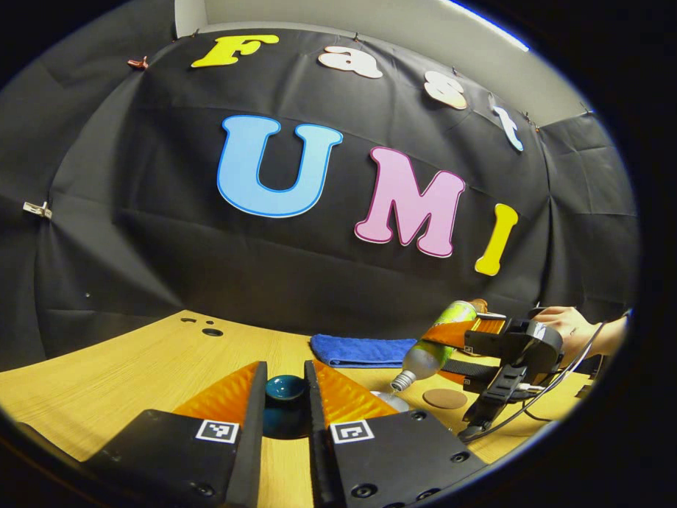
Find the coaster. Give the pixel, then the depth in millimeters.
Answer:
[444, 398], 330 millimeters

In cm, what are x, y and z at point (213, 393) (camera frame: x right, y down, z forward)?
(-5.6, 7.7, 8.2)

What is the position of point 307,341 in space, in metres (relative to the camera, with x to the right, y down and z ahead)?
(-0.075, 0.275, 0.604)

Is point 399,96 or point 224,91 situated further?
point 399,96

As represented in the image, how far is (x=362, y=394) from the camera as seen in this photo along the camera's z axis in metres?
0.097

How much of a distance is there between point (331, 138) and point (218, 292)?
0.586 m

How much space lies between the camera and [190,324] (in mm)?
488

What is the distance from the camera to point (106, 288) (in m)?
0.391

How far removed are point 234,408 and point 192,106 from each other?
77.9 cm

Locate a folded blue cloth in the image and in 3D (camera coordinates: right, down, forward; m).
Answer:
(362, 350), at (0.069, 0.266, 0.534)

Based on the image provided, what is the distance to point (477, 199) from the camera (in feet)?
2.384

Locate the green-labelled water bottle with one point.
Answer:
(434, 346)

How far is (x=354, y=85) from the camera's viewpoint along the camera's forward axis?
615 millimetres

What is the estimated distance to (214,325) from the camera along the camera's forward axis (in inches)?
21.56

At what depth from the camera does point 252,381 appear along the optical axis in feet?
0.342

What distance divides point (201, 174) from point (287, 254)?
0.332m

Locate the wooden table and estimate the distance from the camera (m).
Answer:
[147, 368], 0.222 m

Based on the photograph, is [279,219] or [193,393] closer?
[193,393]

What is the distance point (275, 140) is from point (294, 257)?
366 mm

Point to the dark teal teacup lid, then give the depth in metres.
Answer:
(285, 389), 0.110 metres

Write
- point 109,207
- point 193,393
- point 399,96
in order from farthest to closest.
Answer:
point 399,96 > point 109,207 > point 193,393

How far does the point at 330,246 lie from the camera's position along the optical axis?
0.616 meters
